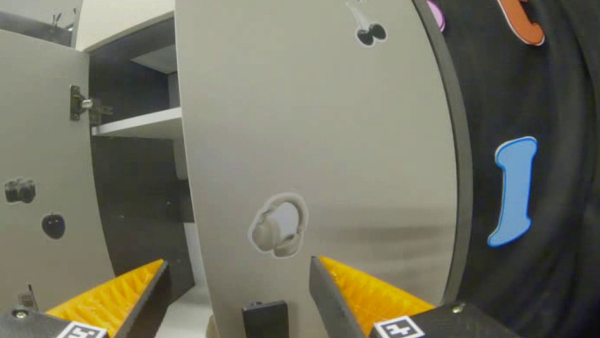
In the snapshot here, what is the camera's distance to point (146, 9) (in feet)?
1.000

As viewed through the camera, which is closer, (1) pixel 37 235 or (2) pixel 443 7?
(1) pixel 37 235

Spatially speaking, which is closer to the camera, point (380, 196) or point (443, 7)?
point (380, 196)

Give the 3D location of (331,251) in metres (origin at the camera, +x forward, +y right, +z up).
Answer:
(0.245, 0.031, -0.083)

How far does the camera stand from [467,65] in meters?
0.543

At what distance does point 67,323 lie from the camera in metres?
0.056

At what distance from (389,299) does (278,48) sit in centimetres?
21.1

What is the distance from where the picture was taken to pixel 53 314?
0.208 feet

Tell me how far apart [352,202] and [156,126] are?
1.035 ft

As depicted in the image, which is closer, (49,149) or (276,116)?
(276,116)

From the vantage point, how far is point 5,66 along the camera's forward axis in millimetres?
180

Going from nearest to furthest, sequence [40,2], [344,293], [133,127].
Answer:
1. [344,293]
2. [133,127]
3. [40,2]

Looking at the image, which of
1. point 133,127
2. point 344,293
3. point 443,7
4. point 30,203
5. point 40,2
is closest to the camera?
point 344,293

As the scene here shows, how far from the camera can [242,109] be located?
8.17 inches

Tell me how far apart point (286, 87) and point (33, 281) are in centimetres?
39.9

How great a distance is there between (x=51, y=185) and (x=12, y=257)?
129 mm

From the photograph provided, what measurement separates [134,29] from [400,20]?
0.362 metres

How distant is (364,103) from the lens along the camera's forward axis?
0.239m

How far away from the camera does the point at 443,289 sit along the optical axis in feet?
0.940

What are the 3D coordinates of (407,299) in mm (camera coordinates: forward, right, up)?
(104, 49, -63)

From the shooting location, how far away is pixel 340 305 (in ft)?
0.342

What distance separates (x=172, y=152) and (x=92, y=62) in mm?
308

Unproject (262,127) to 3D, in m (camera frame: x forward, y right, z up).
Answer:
(0.214, -0.028, 0.036)
